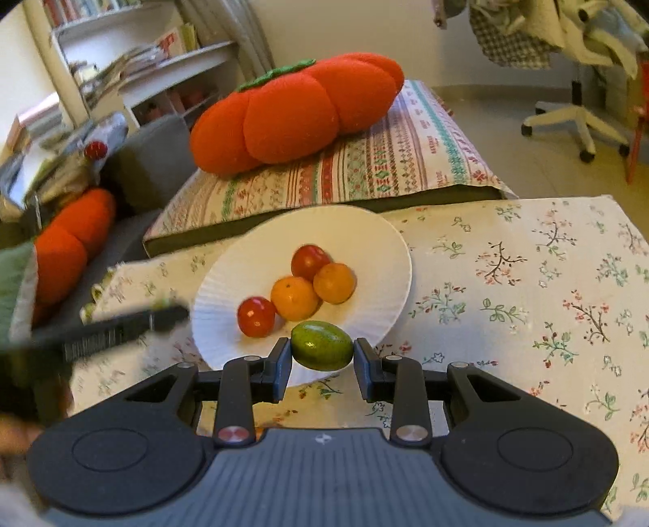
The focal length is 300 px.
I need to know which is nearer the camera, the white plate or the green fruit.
The green fruit, I think.
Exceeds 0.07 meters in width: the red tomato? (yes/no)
No
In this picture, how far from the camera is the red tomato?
Estimated at 0.250 meters.
